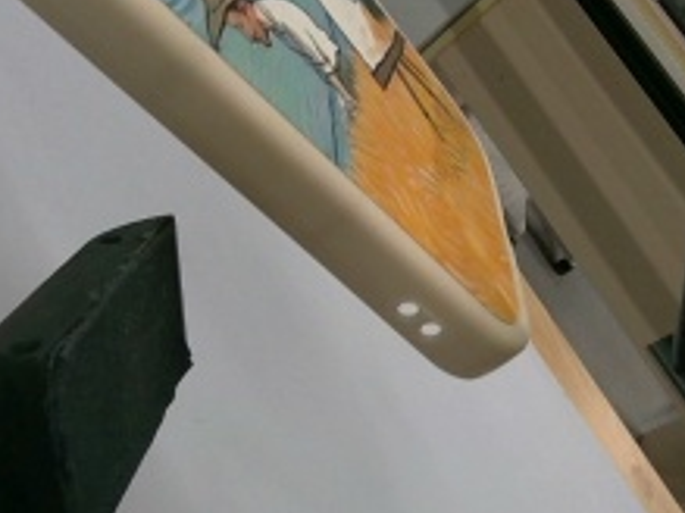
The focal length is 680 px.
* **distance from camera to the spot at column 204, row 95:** 7.7 centimetres
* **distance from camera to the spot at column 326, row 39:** 10.2 centimetres
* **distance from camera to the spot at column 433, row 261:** 9.2 centimetres
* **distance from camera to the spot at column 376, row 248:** 8.8 centimetres
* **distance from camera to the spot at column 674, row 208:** 133.0 centimetres
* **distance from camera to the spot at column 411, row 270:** 9.0 centimetres
